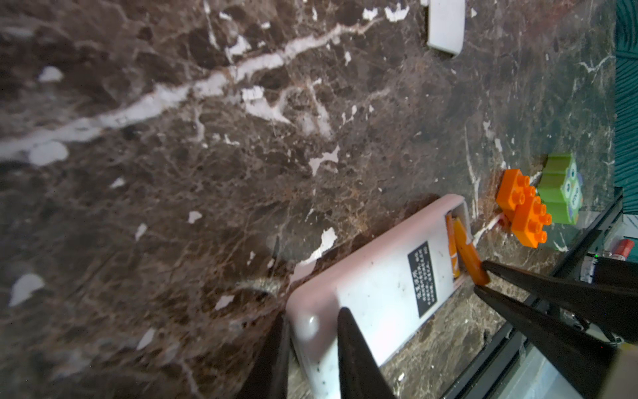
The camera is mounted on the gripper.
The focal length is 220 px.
Input: How big is the sideways gap from the hand to the green toy, and which way?
Output: 25.4 cm right
Input: How far is the orange brick at (532, 216) from me, looking through this camera?
Output: Roughly 18.8 cm
Input: Checking alignment with the orange brick at (532, 216): does the arm go left or right?
Output: Right
Input: The green toy — depth?
Output: Roughly 22.6 cm
